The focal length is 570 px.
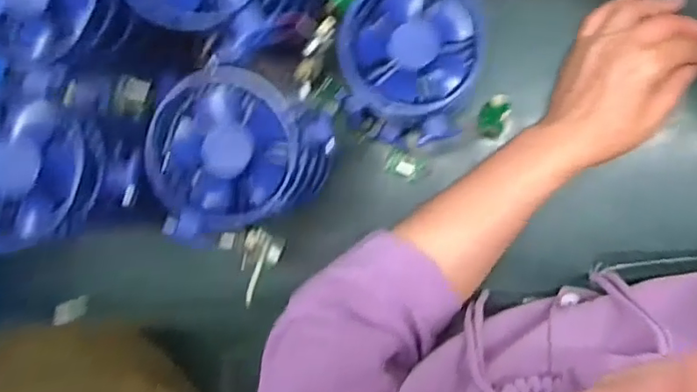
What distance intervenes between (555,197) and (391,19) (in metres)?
0.194

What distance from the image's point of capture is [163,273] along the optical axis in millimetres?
553

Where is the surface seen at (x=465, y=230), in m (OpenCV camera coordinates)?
(0.082, 0.024, 0.394)

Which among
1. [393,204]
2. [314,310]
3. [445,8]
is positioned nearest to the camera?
[445,8]

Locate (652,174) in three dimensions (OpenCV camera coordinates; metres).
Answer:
(0.253, -0.017, 0.450)

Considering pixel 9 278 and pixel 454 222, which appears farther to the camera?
pixel 9 278

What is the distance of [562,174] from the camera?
385 mm

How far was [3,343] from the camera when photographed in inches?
20.61

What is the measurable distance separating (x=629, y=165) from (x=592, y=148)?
0.274 ft

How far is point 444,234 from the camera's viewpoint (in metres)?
0.397

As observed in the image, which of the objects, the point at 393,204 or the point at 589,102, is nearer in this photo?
the point at 589,102

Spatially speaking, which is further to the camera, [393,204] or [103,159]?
[393,204]

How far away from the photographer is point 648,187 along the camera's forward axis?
451 millimetres

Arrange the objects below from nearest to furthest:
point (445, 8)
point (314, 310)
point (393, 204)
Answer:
1. point (445, 8)
2. point (314, 310)
3. point (393, 204)

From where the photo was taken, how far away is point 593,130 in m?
0.379

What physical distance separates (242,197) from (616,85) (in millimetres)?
264

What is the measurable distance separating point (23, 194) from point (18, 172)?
0.013 m

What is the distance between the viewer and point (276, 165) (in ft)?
1.275

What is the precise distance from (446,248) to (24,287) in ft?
1.172

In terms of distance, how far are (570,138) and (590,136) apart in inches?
0.54

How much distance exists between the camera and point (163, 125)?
0.374 metres

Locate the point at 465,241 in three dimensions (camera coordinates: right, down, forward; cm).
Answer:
(8.2, 3.2, 39.2)

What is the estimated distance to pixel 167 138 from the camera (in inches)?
14.93
